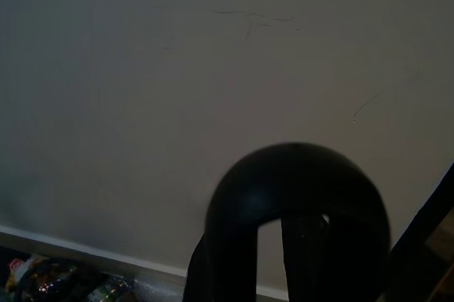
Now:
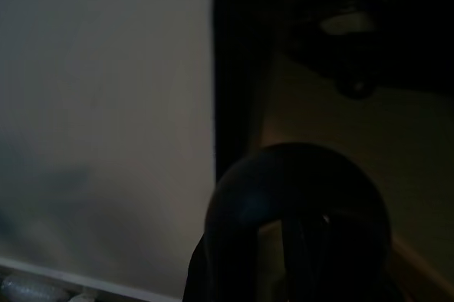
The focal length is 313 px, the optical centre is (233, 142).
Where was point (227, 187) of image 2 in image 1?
on the gripper
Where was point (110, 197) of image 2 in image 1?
hidden
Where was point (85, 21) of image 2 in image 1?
[411, 38]
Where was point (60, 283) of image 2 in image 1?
hidden
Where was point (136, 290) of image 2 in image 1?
[274, 288]
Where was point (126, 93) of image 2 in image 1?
[408, 101]
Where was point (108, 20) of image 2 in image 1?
[437, 37]
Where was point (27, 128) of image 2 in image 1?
[266, 133]
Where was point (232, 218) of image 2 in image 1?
on the gripper
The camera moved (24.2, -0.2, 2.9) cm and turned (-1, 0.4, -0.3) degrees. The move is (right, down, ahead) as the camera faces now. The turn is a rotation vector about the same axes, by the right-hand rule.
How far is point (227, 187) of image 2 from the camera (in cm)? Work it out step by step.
Match in image 1: it moves with the camera, so can't triangulate
Depth by eye ≈ 6.3 cm
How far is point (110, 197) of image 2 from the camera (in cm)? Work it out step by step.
Match in image 1: hidden, so can't triangulate
Depth by eye ≈ 36.4 cm
